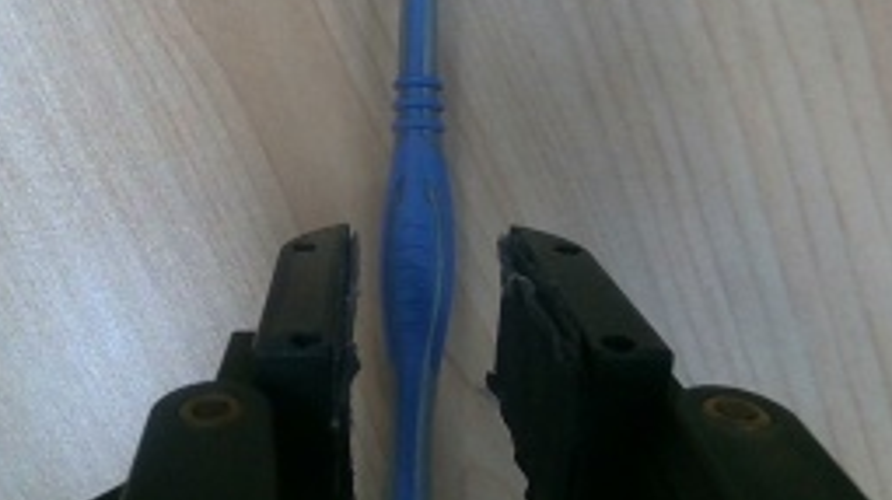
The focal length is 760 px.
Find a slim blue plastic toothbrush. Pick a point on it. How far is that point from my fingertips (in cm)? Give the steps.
Where the fingertips would meet: pixel (412, 302), depth ≈ 11.2 cm
Slim blue plastic toothbrush: pixel (428, 243), depth ≈ 12.9 cm
Ahead = object depth − fingertip depth = 12.9 − 11.2 = 1.7 cm
Right of the fingertips ≈ 0.4 cm
Down from the fingertips ≈ -0.9 cm
Straight-line distance = √(ahead² + right² + down²) = √(1.7² + 0.4² + (-0.9)²) = 2.0 cm
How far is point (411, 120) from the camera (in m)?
0.125
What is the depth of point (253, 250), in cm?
13.7
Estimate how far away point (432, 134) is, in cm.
12.5
